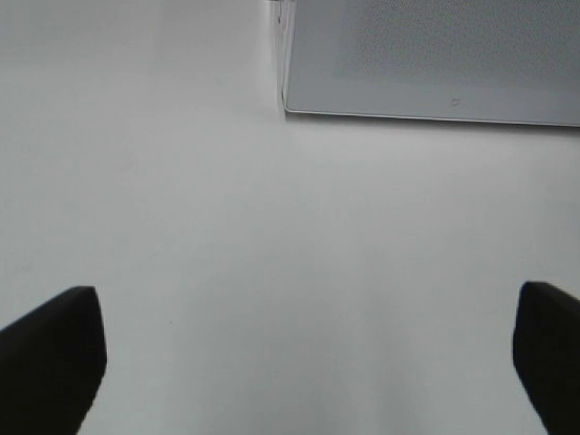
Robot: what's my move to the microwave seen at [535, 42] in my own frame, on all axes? 19.7cm to the right, then 3.0cm up, then 36.1cm forward
